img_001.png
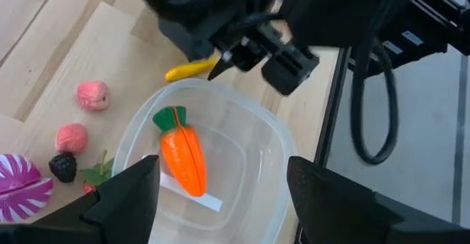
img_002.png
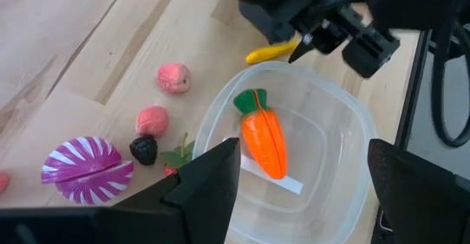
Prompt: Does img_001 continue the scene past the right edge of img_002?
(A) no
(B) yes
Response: B

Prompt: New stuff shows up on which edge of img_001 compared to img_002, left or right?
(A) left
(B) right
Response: B

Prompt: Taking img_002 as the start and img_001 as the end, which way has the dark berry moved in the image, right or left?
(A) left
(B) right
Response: A

